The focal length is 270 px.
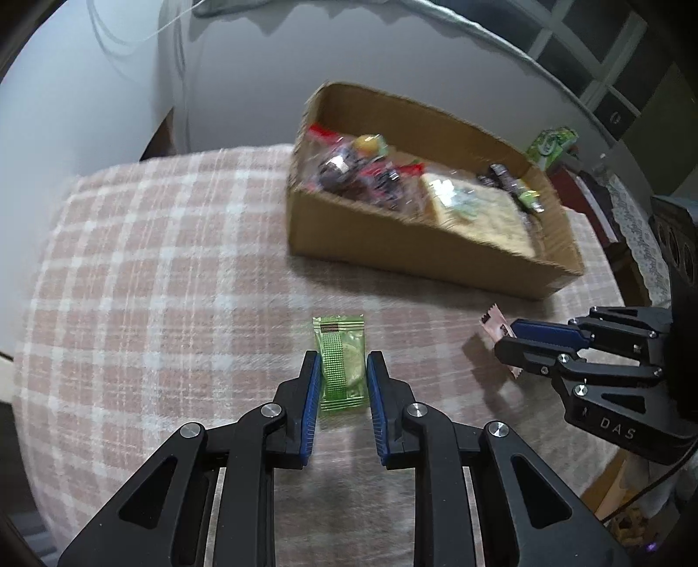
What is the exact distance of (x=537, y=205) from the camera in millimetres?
207

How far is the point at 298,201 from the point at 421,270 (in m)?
0.099

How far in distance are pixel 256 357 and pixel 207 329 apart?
1.39 inches

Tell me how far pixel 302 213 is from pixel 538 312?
0.771 ft

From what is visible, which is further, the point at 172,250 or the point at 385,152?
the point at 385,152

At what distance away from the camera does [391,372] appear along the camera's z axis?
0.527 ft

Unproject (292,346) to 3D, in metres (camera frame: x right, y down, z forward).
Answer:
(-0.030, 0.033, 0.155)

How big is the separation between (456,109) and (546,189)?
1.718 feet

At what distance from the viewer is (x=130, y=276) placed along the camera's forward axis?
146 millimetres

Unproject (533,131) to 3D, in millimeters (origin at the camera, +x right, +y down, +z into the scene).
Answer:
(632, -528, 610)

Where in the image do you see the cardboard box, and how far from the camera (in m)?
(414,248), 0.157 m

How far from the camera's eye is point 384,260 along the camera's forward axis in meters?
0.175

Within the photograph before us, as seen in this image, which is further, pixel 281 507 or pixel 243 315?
pixel 243 315

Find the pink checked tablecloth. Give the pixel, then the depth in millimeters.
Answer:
(153, 261), 154 millimeters

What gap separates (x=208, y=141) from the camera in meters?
0.567

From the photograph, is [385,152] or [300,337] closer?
[300,337]

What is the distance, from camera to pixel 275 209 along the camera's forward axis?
0.193 m

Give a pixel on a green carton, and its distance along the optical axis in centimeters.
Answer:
(552,144), 58.3 centimeters

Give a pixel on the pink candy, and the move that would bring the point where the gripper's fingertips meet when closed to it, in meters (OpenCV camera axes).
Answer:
(496,326), offset (0.099, -0.012, 0.023)

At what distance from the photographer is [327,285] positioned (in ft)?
0.580

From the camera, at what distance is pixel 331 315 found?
0.554 ft

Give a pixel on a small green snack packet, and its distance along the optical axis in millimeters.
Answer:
(341,361), 119 millimeters
